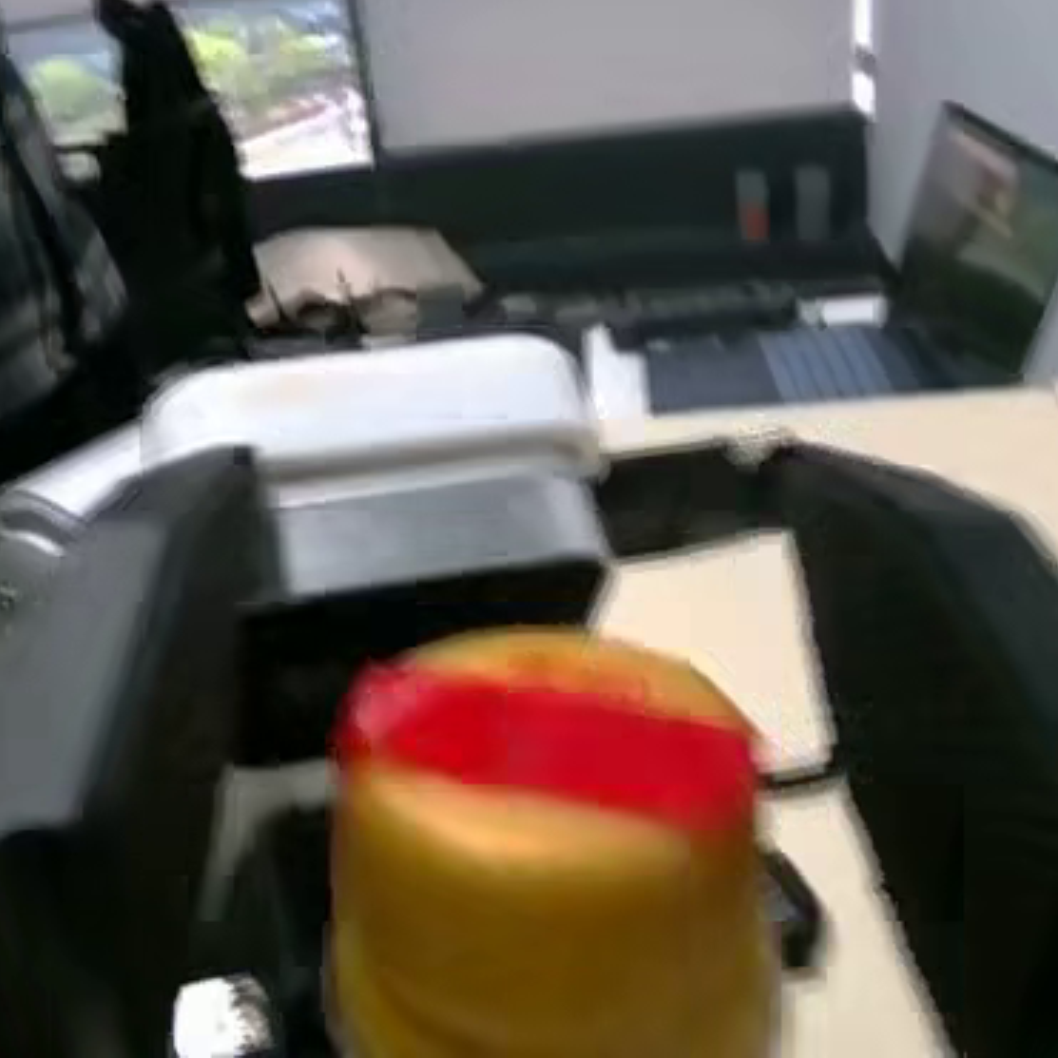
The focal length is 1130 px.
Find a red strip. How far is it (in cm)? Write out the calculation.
Position in the image: (591, 751)
Edges: (345, 709), (754, 785)
Size in the image = √((754 − 345)² + (785 − 709)²) = 416 px
Real size ≈ 2.8 cm
Depth = focal length × real size ÷ size in the image = 1130 × 2.8 ÷ 416 = 7.6 cm
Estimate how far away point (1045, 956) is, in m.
0.067
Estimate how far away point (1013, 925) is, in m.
0.070
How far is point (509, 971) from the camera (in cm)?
7.0
